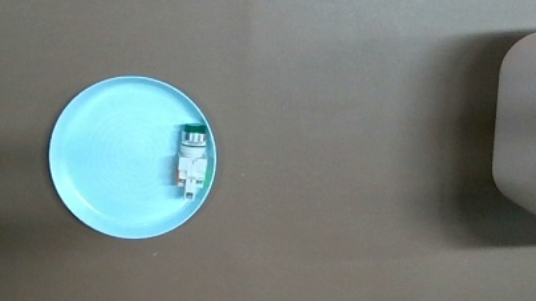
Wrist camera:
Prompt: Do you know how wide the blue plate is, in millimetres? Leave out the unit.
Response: 186

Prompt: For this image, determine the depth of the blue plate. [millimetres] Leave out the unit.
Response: 580

